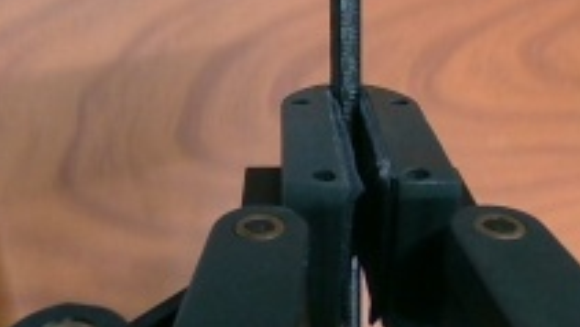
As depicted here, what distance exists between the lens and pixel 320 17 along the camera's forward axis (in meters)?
0.167

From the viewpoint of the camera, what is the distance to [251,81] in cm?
15.7

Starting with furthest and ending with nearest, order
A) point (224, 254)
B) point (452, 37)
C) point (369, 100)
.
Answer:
point (452, 37) > point (369, 100) > point (224, 254)

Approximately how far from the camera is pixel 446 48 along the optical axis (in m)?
0.184

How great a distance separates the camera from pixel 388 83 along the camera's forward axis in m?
0.175

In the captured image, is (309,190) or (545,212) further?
(545,212)

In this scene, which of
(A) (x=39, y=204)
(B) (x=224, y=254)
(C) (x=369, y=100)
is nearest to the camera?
(B) (x=224, y=254)

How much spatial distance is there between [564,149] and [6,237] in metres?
0.174

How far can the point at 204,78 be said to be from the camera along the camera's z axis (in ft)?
0.497

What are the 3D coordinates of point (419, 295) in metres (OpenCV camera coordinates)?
(0.018, 0.018, 0.082)

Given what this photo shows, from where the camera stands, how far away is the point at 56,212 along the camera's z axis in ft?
0.446

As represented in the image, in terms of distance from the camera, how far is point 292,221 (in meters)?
0.075

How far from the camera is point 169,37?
148mm

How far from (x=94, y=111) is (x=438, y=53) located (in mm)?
104

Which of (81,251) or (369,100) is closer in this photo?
(369,100)

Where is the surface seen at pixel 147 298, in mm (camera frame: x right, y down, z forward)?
(-34, 32, 144)

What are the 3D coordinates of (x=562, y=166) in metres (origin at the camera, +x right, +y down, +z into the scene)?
(0.094, 0.001, 0.203)

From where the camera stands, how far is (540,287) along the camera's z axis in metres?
0.064

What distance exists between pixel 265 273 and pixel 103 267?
84 millimetres

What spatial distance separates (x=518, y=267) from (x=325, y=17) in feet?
0.376

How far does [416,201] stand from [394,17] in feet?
0.364

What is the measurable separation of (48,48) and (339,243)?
0.301 ft

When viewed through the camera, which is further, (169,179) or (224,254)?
(169,179)
